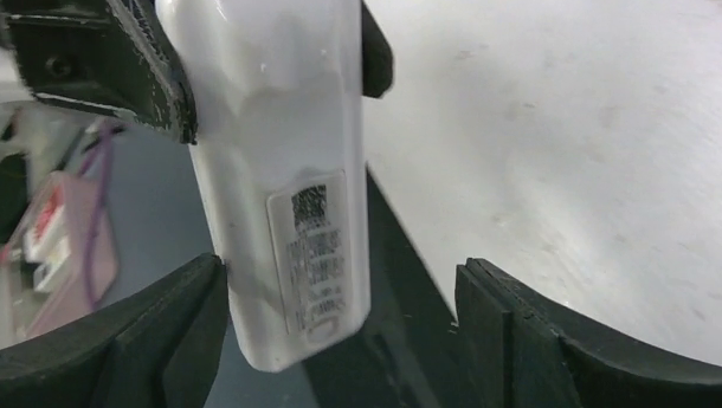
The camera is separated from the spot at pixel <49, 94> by 0.15 m.
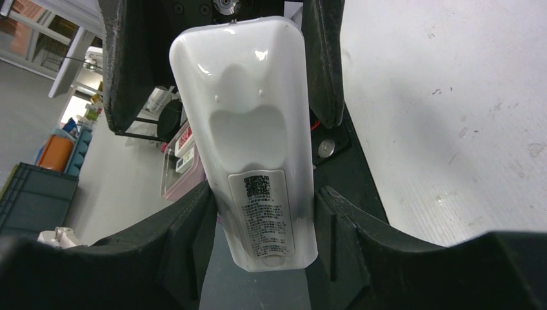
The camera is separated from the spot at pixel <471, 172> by 0.27 m.
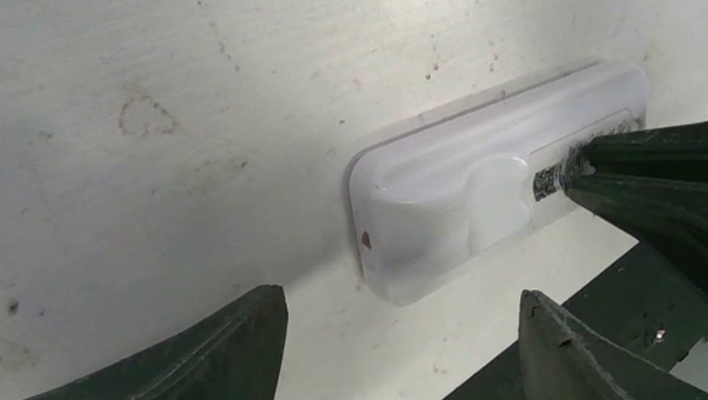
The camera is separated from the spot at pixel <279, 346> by 0.15 m.
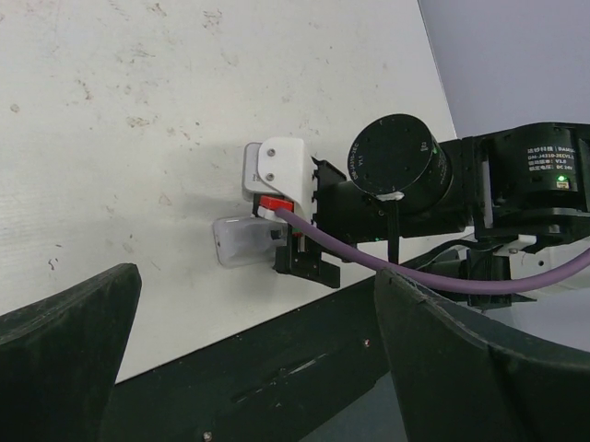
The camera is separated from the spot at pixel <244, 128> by 0.46 m.
